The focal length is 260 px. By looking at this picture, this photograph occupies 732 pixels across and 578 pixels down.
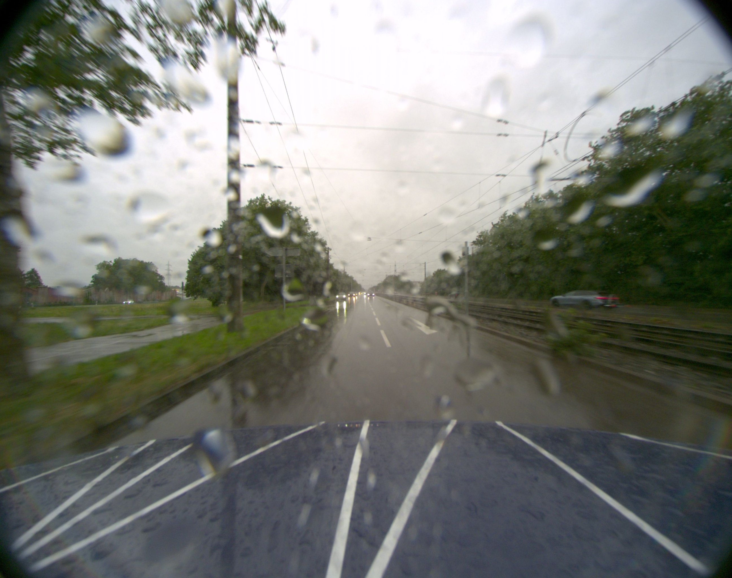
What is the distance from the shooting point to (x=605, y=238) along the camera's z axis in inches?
1054

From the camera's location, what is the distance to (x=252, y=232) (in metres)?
32.4

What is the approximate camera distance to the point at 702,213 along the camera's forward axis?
2084cm

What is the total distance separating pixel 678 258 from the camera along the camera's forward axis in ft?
71.6

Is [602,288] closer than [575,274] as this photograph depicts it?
Yes

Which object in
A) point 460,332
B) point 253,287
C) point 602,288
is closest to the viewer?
point 460,332

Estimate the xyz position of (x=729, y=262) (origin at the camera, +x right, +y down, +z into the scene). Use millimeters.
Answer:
(27593, -2207, 19617)

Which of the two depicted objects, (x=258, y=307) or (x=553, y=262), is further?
(x=553, y=262)

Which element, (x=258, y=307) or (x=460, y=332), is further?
(x=258, y=307)

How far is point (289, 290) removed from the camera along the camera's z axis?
48667mm

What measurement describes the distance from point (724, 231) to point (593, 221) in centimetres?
766

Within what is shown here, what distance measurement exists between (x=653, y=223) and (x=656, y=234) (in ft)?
14.6

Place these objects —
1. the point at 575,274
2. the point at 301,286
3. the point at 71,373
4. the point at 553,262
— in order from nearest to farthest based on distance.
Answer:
the point at 71,373, the point at 575,274, the point at 553,262, the point at 301,286

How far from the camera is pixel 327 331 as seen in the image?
35.6 ft

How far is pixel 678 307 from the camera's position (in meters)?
20.9

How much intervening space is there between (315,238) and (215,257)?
17.7m

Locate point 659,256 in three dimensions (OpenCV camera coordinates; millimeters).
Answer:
(23954, -2861, 21079)

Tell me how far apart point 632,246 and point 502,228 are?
73.5 feet

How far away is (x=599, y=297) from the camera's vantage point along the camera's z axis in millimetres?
19042

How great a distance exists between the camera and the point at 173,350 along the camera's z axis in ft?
23.9

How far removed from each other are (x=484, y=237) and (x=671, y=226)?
27.2 metres

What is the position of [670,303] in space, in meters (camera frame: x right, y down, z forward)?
(25.72, 1.02, 21.81)

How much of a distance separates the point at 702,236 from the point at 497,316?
19.8 metres
